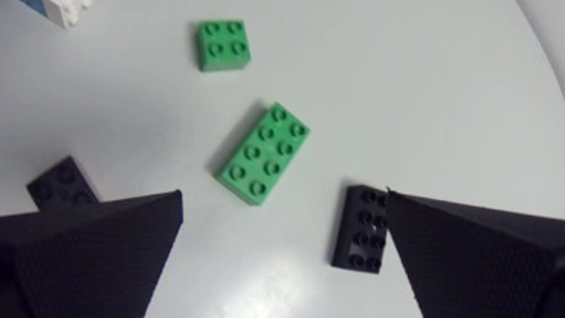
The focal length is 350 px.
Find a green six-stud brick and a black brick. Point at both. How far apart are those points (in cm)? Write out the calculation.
Green six-stud brick: pixel (264, 152), depth ≈ 21.8 cm
Black brick: pixel (359, 228), depth ≈ 23.2 cm
Gap across the image ≈ 8.6 cm
Depth gap = 23.2 − 21.8 = 1.4 cm
Total distance = √(gap across the image² + depth gap²) = √(8.6² + 1.4²) = 8.7 cm
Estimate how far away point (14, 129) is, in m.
0.170
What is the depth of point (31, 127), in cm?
17.6
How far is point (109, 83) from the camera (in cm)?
20.6
